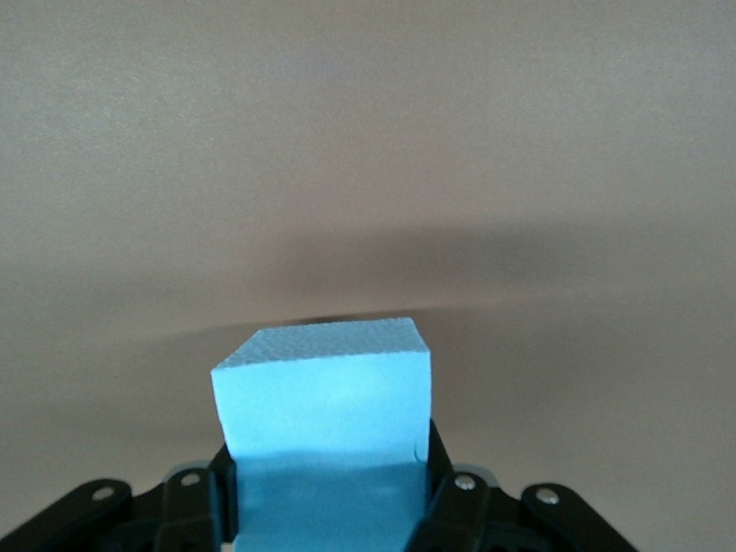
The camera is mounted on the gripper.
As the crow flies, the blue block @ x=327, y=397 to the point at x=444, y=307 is 0.097m.
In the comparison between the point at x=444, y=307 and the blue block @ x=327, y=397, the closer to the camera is the blue block @ x=327, y=397.
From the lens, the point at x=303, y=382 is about 0.136m away.
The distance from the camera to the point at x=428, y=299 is 0.216m.
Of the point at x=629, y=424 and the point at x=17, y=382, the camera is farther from the point at x=629, y=424.
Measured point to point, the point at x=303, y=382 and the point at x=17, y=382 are 0.160m apart.
